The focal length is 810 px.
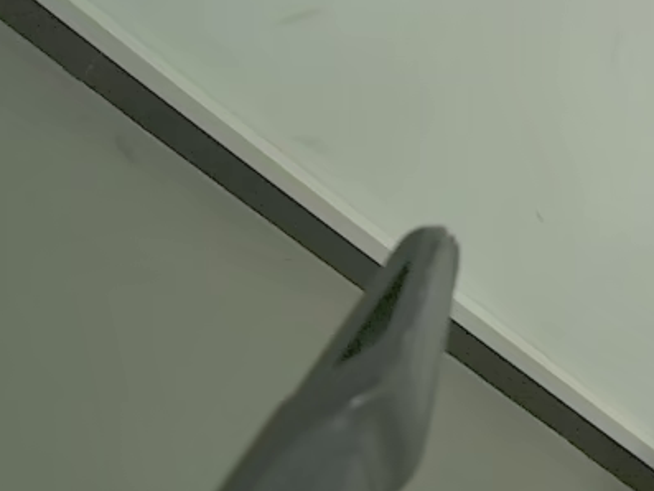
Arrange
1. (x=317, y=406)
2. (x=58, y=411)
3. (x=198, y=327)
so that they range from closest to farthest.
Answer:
(x=317, y=406) < (x=58, y=411) < (x=198, y=327)

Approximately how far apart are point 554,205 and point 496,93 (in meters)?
0.125

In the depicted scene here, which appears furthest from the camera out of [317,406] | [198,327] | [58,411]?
[198,327]

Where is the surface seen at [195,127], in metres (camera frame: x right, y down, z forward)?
(-0.115, -0.109, 0.806)

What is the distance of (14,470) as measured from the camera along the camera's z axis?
1.978ft

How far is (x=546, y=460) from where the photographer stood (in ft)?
2.846

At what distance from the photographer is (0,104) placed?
29.83 inches

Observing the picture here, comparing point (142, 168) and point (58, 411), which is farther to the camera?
point (142, 168)

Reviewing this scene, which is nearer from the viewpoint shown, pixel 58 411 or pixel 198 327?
pixel 58 411

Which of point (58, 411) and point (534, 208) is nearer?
point (58, 411)

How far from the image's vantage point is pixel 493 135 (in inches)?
28.16

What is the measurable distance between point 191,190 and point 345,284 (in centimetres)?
17.0

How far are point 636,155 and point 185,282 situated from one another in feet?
1.329

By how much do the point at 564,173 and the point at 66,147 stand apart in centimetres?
42.5

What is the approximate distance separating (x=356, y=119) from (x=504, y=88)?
0.141 meters

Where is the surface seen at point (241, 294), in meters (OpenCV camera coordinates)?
(-0.070, 0.043, 0.783)

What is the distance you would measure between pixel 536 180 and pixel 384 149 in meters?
0.143

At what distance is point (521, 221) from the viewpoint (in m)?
0.759

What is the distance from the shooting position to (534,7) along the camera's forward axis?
63.6 cm

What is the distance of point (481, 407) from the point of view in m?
0.862

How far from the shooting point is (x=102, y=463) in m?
0.634

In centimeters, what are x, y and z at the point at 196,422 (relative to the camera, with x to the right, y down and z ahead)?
(-9.3, 13.5, 68.9)

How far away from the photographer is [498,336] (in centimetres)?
83.4
